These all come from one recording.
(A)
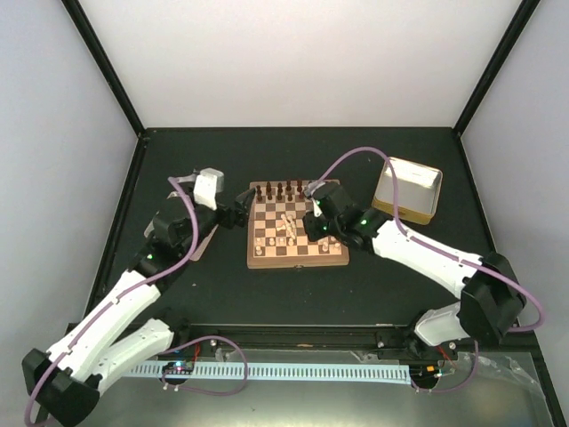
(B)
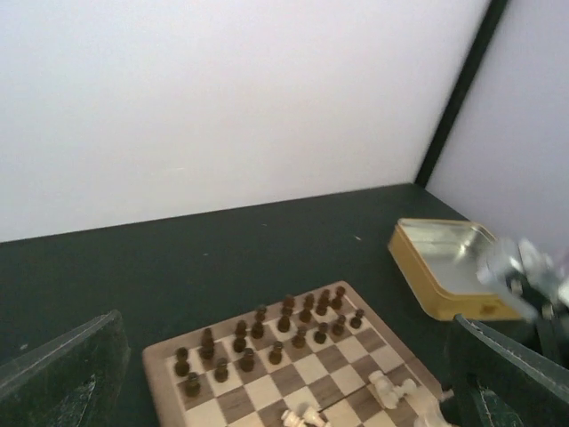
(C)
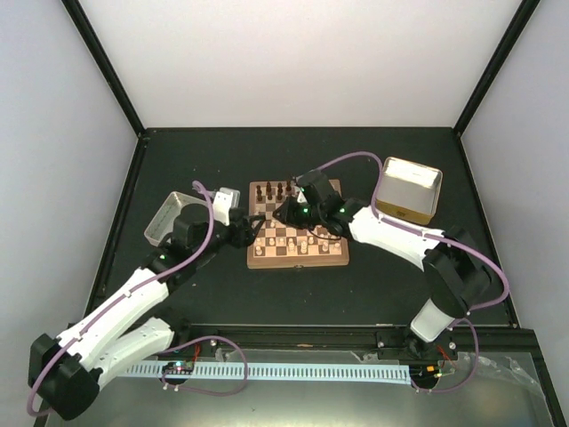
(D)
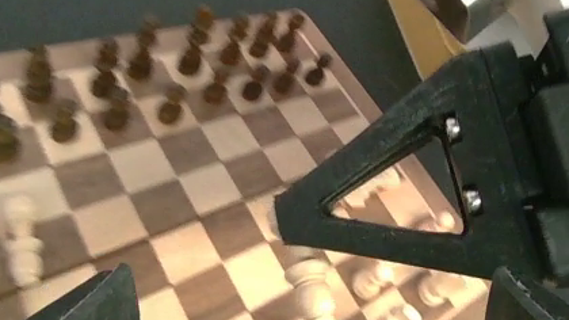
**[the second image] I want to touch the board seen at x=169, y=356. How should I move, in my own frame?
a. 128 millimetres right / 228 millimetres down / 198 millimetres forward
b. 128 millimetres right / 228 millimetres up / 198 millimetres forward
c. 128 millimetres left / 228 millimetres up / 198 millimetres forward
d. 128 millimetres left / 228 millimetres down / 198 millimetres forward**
d.

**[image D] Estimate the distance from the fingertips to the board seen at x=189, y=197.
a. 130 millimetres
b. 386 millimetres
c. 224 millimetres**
c.

